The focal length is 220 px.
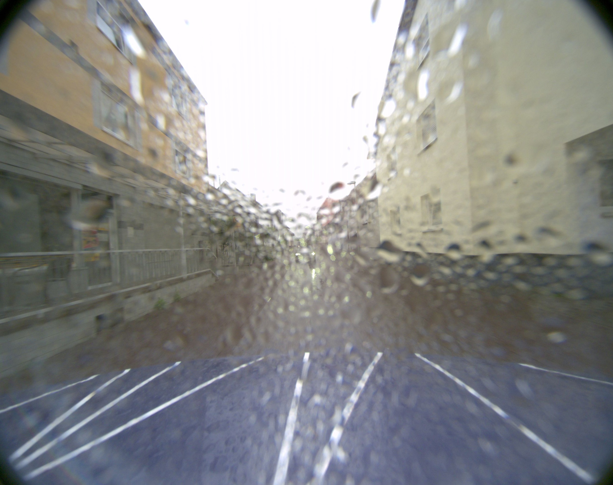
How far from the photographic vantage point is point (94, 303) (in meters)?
4.50

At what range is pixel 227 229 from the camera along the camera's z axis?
1168cm

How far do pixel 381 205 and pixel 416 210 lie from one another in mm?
4013

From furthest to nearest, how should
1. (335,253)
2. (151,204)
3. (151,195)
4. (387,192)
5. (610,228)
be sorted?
1. (335,253)
2. (387,192)
3. (151,204)
4. (151,195)
5. (610,228)

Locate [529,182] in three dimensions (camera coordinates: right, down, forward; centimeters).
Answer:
(516, -145, 501)

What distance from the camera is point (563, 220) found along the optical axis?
4.37m

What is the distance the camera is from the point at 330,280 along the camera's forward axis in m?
9.69

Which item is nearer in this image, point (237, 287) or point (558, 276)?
point (558, 276)

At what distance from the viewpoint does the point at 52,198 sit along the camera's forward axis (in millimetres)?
4881

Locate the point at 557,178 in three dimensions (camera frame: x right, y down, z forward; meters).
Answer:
(5.13, -1.36, 4.42)

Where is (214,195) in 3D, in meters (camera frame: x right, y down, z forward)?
(-7.18, -3.77, 16.59)

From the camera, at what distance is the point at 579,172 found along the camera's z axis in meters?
4.27

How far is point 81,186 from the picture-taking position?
16.6ft

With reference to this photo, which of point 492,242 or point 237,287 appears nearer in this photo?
point 492,242

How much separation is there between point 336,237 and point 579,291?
25.5m

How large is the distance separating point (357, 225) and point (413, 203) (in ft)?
30.3

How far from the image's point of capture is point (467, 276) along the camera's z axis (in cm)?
580

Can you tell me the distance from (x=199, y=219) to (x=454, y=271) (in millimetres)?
10862

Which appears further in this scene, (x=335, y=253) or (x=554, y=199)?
(x=335, y=253)

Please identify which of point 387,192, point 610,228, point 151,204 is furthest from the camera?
point 387,192

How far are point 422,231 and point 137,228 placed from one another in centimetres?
946

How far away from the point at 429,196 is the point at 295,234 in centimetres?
7194

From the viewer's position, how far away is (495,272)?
5441 mm
